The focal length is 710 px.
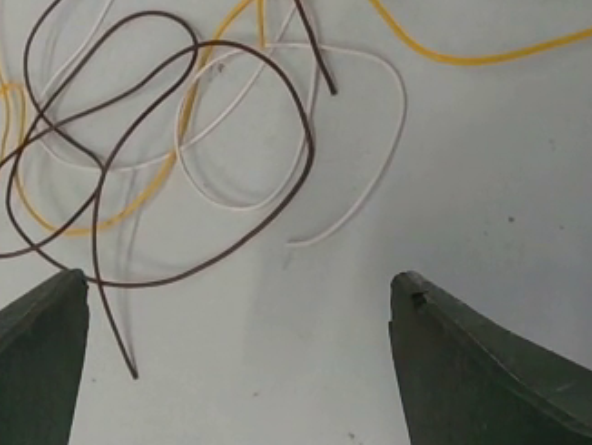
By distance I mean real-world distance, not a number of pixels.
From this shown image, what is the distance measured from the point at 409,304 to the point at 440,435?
0.089ft

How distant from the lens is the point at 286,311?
258 millimetres

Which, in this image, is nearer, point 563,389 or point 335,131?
point 563,389

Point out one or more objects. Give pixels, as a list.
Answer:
- dark cable (102,284)
- white cable (396,137)

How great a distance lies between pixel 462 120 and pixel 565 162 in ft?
0.112

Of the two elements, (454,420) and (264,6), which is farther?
(264,6)

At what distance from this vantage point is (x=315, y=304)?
25.2 cm

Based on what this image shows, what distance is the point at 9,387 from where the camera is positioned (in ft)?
0.321

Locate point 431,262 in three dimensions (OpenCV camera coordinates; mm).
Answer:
(43, 13, 232)

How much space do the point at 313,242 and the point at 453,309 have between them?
0.136m

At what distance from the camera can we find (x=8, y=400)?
0.319 ft

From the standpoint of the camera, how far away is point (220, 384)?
10.65 inches

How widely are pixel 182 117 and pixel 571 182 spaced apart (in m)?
0.150

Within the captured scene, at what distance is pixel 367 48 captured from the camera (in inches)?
9.75

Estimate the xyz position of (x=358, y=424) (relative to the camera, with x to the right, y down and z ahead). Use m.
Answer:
(0.021, 0.067, 0.241)

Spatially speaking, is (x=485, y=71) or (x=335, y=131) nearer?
(x=485, y=71)

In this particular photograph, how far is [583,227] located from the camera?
0.687ft

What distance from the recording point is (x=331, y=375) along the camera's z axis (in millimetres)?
247
